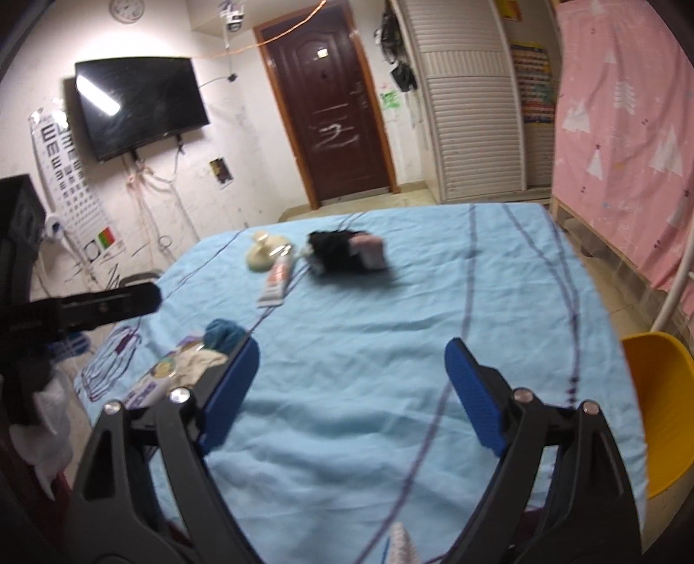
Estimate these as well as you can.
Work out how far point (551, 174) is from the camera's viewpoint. Approx. 170 centimeters
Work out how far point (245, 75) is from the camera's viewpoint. Approx. 187 centimeters
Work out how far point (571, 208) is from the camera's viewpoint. Approx. 110 centimeters
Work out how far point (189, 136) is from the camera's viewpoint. Approx. 130 centimeters
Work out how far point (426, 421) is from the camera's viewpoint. Approx. 12 centimeters
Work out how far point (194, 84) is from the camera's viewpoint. Approx. 120 centimeters
